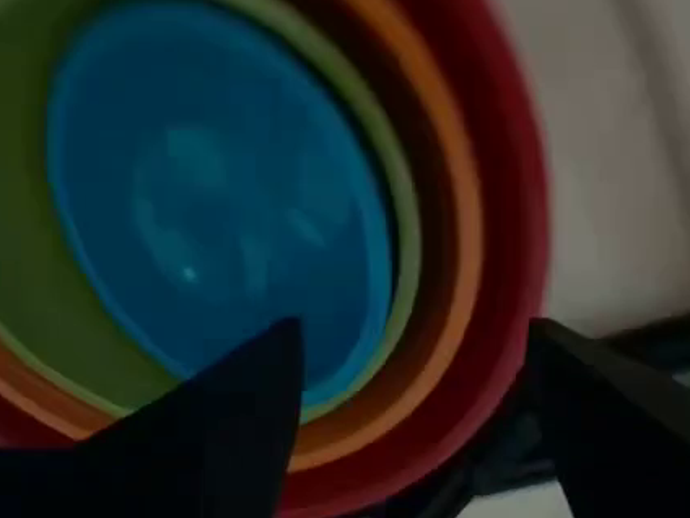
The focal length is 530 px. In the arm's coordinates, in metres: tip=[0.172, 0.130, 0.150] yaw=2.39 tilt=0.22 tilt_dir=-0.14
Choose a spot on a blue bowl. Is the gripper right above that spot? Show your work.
Blue bowl: pixel (220, 207)
Spot straight below the gripper: (434, 202)
Gap right in the image ≈ -0.090 m
Gap up in the image ≈ -0.024 m
Image right, in the arm's axes = (cos(yaw), sin(yaw)) = (cos(2.39), sin(2.39)) = (-0.731, 0.683)
Image up, in the arm's axes = (-sin(yaw), cos(yaw)) = (-0.683, -0.731)
Move = gap right × image right + gap up × image up = -0.090 × (-0.731, 0.683) + (-0.024) × (-0.683, -0.731) = (0.082, -0.044) m
Target = tip + move = (0.172, 0.130) + (0.082, -0.044) = (0.254, 0.086) m
Length of the move = √(0.082² + (-0.044)²) = 0.093 m
Lined up (within 0.02 m)? 0.093 ≥ 0.02, so no
